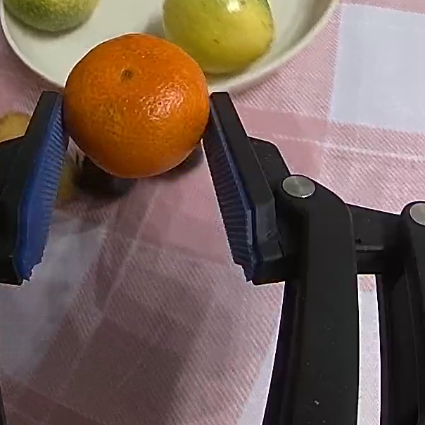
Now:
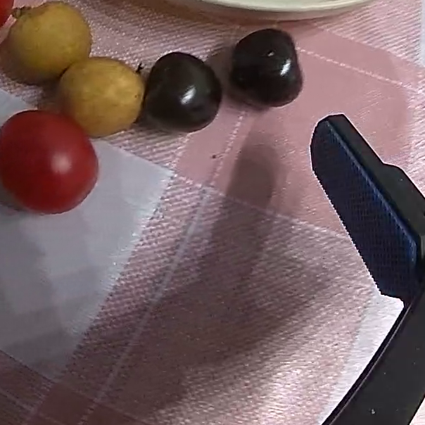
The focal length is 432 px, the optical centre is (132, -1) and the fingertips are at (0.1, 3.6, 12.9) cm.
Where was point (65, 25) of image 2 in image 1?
[16, 129]
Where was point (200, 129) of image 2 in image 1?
[125, 196]
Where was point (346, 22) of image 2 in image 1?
[257, 93]
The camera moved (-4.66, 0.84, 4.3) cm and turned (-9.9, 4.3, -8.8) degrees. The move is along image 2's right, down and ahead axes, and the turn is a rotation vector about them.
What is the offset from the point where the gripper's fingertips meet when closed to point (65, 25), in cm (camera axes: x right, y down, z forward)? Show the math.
In image 1: (16, 129)
Lens distortion: too large to triangulate
Estimated depth ≈ 13.6 cm
Right of the camera = (x - centre x) · depth / focal length = (65 - 132) · 13.6 / 432 = -2.1 cm
Down from the camera = (y - centre y) · depth / focal length = (25 - (-1)) · 13.6 / 432 = 0.8 cm
Offset = (right, down, depth) - fingertips = (-2.1, 0.8, 13.6) - (0.1, 3.6, 12.9) = (-2.2, -2.8, 0.7) cm
Would closing now pinch that exact spot? no
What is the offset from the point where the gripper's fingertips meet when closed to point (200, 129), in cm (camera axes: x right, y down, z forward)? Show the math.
In image 1: (125, 196)
Lens distortion: noticeable, but triangulation still works here
With the camera's turn undone = (125, 196) rotated by (9.9, -4.3, 8.8) degrees = (71, 107)
Parallax in x = 71 - 200 = -129 px
Pixels from centre = 71 - 132 = -61 px
Depth = (focal length · move right - pixels from centre · move ahead) / parallax = (432 · (-4.66) - (-61) · 4.3) / (-129) = (-2013.12 - (-262.3)) / (-129) = -1750.82 / (-129) = 13.6 cm
Right of the camera = (x - centre x) · depth / focal length = (200 - 132) · 13.6 / 432 = 2.1 cm
Down from the camera = (y - centre y) · depth / focal length = (129 - (-1)) · 13.6 / 432 = 4.1 cm
Offset = (right, down, depth) - fingertips = (2.1, 4.1, 13.6) - (0.1, 3.6, 12.9) = (2.0, 0.5, 0.7) cm
Would closing now pinch that exact spot? maybe
